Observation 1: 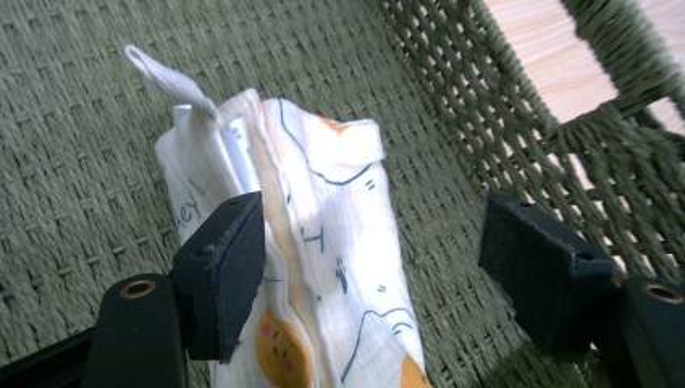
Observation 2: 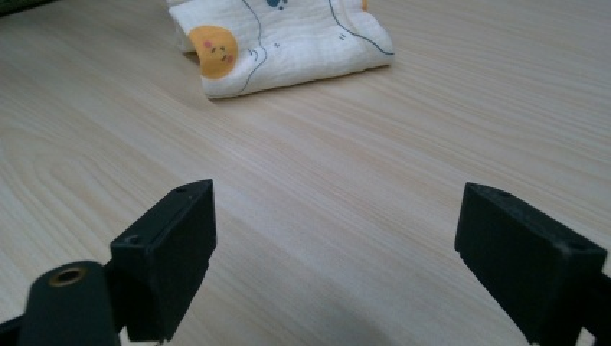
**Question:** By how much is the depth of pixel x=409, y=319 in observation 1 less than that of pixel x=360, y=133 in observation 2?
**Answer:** 3.6 cm

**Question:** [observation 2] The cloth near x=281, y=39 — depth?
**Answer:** about 22.0 cm

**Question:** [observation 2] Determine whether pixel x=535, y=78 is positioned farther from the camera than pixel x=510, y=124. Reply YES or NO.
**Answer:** YES

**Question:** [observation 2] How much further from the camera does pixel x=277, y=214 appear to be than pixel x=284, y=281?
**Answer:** about 2.2 cm

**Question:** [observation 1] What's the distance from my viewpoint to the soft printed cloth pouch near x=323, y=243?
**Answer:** about 13.2 cm

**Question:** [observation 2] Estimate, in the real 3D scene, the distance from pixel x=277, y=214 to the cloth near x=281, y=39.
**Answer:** about 13.0 cm

